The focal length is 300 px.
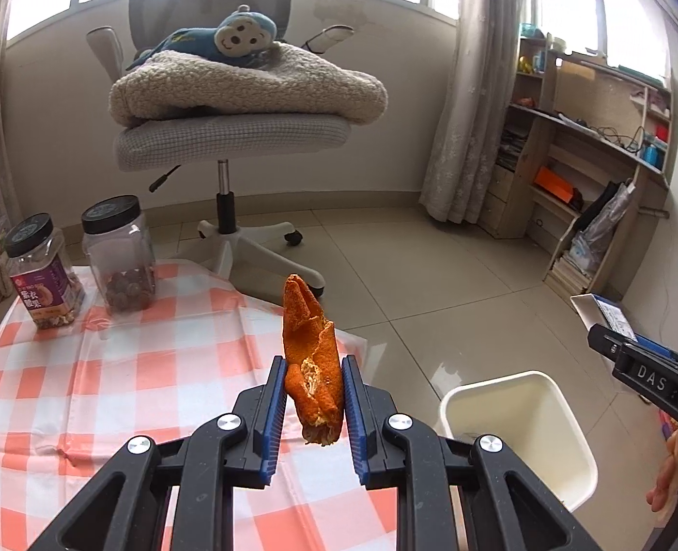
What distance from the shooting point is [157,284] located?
423mm

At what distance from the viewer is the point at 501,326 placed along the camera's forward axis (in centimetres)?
86.1

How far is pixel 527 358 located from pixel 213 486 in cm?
95.0

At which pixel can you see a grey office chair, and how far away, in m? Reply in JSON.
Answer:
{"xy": [233, 133], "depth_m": 0.420}

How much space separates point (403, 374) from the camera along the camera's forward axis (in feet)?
2.220

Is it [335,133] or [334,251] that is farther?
[334,251]

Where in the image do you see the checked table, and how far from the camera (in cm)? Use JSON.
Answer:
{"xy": [92, 399], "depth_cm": 24.5}

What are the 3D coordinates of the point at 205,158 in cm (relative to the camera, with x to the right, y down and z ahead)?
(-21.4, -19.5, 42.7)

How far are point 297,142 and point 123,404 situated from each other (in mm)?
491

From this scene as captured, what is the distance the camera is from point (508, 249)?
135.0cm

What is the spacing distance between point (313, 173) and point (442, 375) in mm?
1010

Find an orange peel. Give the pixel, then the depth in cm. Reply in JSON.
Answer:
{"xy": [309, 360], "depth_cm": 10.6}

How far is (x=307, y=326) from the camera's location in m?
0.117

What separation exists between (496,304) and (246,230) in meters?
0.872

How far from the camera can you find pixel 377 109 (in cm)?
57.8

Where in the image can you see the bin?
(557, 418)

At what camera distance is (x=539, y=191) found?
4.085 ft

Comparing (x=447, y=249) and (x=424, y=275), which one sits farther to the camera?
(x=447, y=249)

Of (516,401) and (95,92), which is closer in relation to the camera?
(516,401)

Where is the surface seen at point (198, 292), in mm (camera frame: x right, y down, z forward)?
(-220, 26, 431)

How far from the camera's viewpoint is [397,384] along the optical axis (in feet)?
2.140
